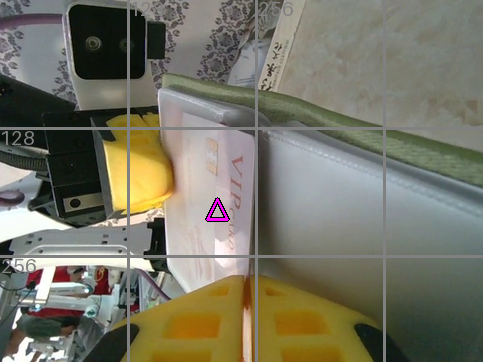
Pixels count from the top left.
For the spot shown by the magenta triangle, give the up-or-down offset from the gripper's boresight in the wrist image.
Just 0.5 in up.
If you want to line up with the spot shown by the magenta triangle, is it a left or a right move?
Left!
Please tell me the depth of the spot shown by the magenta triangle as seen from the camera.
Estimated at 4.4 in.
